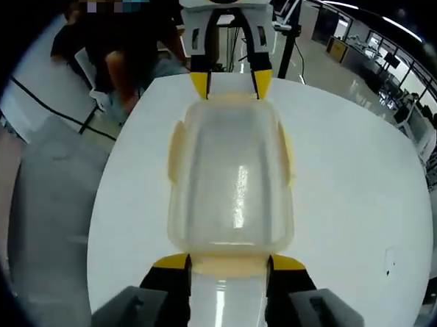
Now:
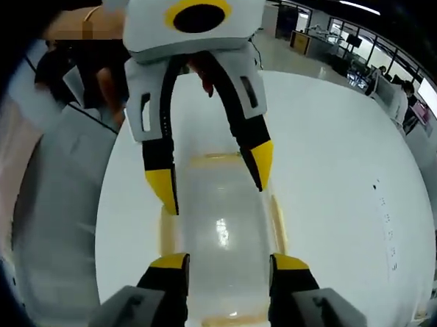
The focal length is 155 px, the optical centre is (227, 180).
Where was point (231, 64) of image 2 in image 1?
moved
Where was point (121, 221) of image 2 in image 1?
[112, 278]
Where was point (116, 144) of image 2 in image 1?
[106, 170]
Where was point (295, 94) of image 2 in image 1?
[342, 132]
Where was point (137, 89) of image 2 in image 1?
moved
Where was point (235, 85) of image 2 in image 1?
moved
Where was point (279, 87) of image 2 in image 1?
[325, 117]
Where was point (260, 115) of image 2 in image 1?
moved
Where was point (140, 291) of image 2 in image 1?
on the gripper
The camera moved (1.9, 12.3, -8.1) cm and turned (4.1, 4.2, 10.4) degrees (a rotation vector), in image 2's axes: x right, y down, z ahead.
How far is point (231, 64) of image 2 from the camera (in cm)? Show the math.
Match in image 1: it moved, so can't triangulate
Depth ≈ 8.5 cm
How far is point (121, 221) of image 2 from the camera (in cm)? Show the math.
Match in image 1: (112, 278)
Lens distortion: too large to triangulate
Depth ≈ 20.8 cm
